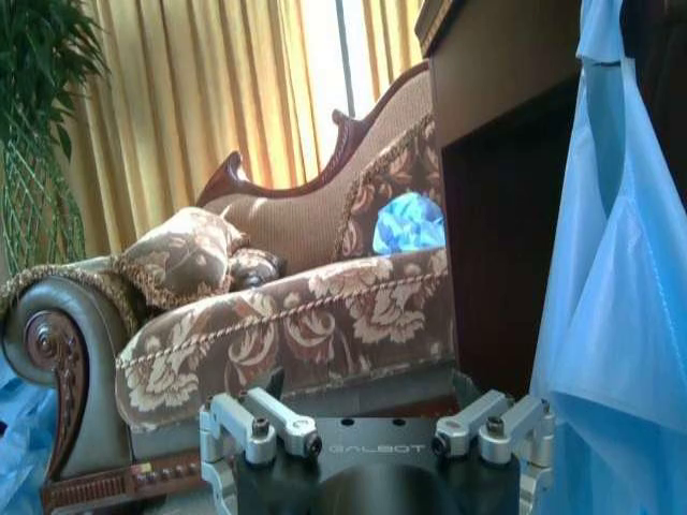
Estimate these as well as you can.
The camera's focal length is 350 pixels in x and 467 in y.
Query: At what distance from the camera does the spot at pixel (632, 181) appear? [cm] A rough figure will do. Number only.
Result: 20
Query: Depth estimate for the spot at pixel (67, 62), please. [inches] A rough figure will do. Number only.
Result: 74
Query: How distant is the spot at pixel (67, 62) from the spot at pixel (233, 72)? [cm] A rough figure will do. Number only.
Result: 89
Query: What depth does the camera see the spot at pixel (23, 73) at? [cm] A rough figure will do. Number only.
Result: 166
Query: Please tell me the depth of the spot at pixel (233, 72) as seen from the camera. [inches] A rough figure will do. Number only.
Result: 91
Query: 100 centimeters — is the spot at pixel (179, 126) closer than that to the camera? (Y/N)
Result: N
